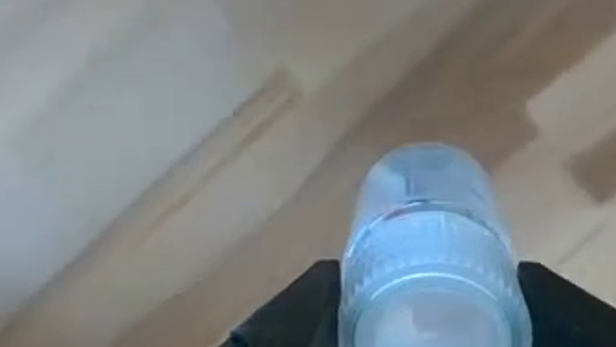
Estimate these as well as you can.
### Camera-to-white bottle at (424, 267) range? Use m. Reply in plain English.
The camera sees the white bottle at (424, 267) at a depth of 0.090 m.

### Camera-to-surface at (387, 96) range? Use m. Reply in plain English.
The camera sees the surface at (387, 96) at a depth of 0.177 m.

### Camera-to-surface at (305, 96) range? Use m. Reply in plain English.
The camera sees the surface at (305, 96) at a depth of 0.180 m.

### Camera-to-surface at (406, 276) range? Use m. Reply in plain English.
The camera sees the surface at (406, 276) at a depth of 0.090 m.

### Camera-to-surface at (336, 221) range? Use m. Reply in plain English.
The camera sees the surface at (336, 221) at a depth of 0.191 m.

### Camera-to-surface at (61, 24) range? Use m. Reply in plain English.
The camera sees the surface at (61, 24) at a depth of 0.181 m.

